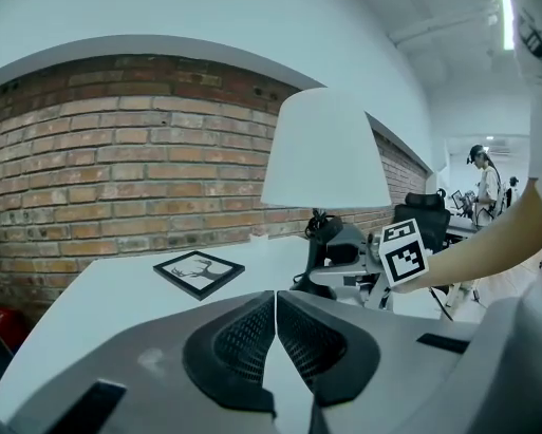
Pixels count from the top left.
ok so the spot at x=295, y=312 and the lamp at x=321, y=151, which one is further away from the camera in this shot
The lamp at x=321, y=151 lies farther out.
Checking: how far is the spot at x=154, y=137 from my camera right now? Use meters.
Looks like 0.410 m.
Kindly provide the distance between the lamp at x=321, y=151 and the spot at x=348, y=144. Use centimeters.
roughly 3.6 cm
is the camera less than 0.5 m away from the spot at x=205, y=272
Yes
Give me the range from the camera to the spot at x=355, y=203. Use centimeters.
16.9 cm, roughly.
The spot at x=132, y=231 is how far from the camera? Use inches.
The spot at x=132, y=231 sits about 16.5 in away.
